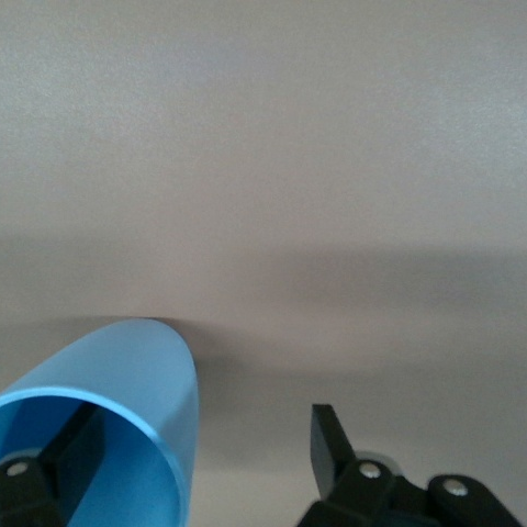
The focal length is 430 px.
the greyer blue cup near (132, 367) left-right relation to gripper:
left
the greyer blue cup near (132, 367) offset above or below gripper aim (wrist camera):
up 1 inch
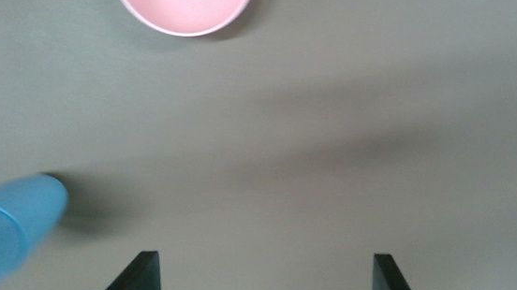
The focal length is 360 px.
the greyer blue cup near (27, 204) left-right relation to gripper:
left
